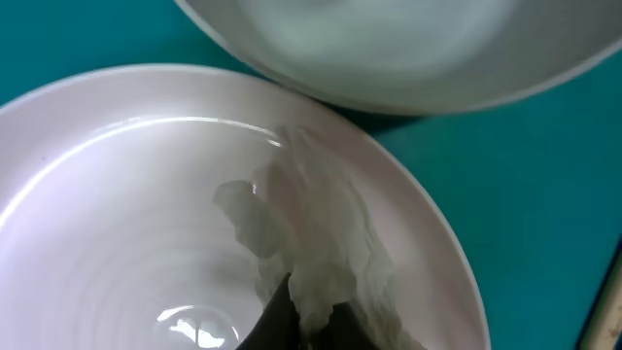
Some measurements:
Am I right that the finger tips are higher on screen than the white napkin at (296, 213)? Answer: no
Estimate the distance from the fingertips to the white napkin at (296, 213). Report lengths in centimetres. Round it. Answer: roughly 2 cm
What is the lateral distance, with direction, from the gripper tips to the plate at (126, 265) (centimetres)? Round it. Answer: left: 6 cm
